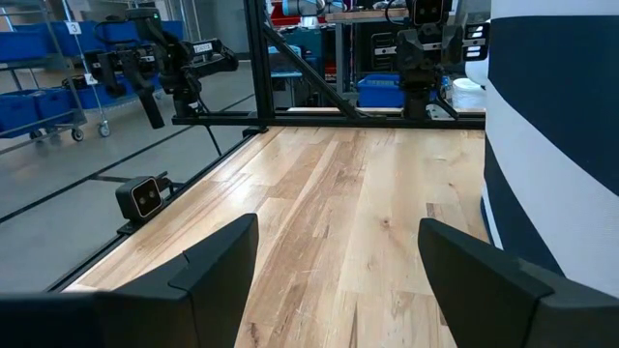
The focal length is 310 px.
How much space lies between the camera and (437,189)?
17.94 inches

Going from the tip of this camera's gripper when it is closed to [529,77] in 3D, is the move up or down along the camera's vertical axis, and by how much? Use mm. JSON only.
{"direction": "up", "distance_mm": 82}

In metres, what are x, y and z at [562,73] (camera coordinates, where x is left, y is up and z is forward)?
(-0.128, 0.052, 0.158)

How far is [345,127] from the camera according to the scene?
0.747 meters

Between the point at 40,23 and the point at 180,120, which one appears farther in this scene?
the point at 40,23

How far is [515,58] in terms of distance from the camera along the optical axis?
22.3 centimetres

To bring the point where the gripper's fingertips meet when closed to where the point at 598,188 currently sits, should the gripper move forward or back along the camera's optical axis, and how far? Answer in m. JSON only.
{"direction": "forward", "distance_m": 0.026}

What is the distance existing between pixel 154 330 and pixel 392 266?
30.4cm

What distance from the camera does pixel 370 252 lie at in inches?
13.55

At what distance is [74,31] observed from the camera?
333.6cm

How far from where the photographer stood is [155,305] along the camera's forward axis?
0.155 feet

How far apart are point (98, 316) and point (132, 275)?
0.349m

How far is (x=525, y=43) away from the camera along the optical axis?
0.204 m

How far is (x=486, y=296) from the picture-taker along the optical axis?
73mm

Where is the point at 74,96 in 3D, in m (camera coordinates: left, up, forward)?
(2.484, 0.843, 3.274)

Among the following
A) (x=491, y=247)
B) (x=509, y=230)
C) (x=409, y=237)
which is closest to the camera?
(x=491, y=247)

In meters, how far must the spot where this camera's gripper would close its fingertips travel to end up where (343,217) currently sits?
0.305

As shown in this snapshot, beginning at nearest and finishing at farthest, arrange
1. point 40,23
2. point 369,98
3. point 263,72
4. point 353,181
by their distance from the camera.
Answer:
point 353,181 → point 263,72 → point 369,98 → point 40,23

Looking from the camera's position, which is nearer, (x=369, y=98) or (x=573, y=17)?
(x=573, y=17)

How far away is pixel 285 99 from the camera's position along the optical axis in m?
2.770

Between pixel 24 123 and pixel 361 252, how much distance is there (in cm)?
397.1

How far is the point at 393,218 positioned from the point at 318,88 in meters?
0.428

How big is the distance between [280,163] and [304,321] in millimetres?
345

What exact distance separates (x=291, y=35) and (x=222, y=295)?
273.5 cm

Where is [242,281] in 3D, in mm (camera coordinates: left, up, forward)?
(19, -30, 88)

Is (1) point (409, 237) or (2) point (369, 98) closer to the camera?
(1) point (409, 237)

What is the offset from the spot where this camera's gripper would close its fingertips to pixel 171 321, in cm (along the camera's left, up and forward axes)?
(3.4, -0.6, -5.7)
